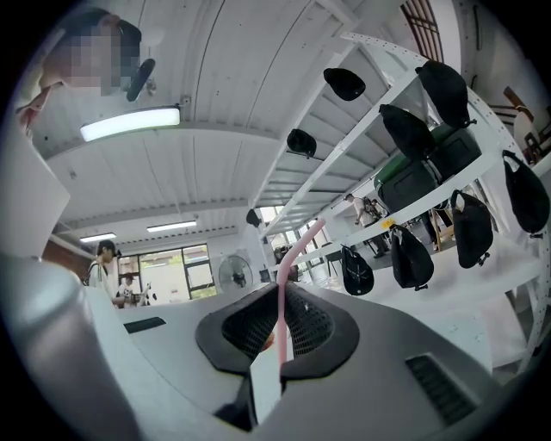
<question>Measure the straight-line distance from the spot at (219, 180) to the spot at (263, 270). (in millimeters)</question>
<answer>3370 mm.</answer>
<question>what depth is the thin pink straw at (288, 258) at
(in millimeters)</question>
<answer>113 mm.</answer>
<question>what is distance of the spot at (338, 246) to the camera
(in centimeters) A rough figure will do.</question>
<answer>66 cm.</answer>
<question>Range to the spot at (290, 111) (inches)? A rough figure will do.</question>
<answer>60 in.</answer>
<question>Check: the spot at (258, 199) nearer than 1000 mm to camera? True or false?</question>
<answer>False.</answer>
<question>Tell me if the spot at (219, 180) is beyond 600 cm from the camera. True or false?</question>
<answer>False.</answer>
